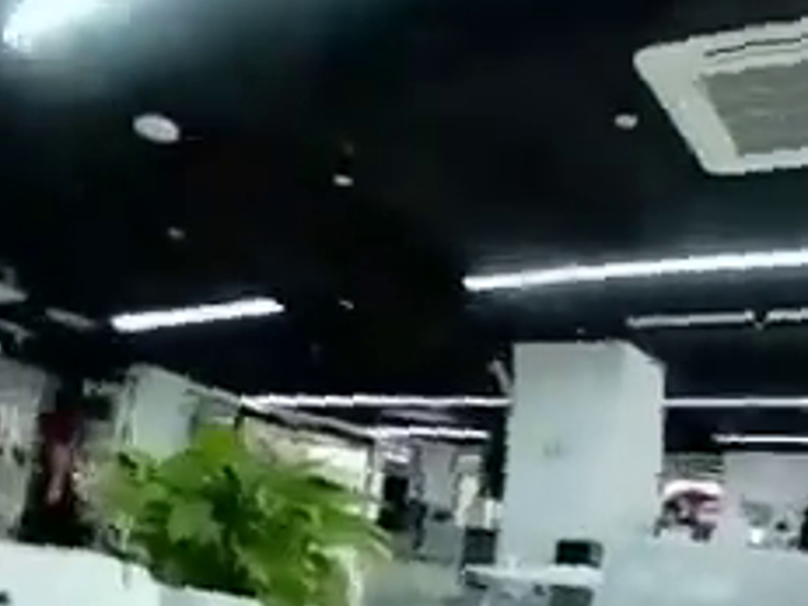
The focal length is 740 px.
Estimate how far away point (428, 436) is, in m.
5.479
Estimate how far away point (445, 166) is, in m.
3.308
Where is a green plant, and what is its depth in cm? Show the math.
Position in the image: (222, 516)
Edges: (119, 462), (347, 585)
Size in the image = √((347 − 119)² + (585 − 462)²) = 259 px
Actual size ≈ 32.9 cm
Depth = focal length × actual size / size in the image = 740 × 32.9 / 259 = 94.0 cm
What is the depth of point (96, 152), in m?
3.707
